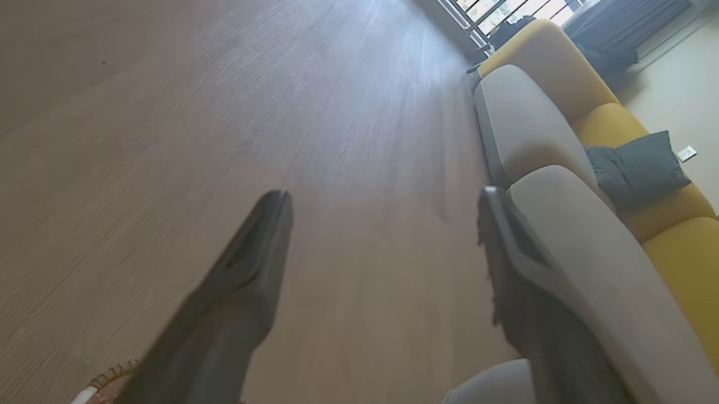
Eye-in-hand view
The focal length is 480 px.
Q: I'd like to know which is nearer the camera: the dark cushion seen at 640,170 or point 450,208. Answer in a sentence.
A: That would be point 450,208.
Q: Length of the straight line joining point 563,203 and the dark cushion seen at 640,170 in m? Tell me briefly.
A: Estimated: 0.68 m.
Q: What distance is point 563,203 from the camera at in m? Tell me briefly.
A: 1.56 m, roughly.
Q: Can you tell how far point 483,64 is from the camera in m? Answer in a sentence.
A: The camera is 2.90 m from point 483,64.
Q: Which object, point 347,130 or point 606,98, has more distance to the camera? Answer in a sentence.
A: I'd go with point 606,98.
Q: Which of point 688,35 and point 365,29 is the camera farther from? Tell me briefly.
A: Point 688,35, by depth.
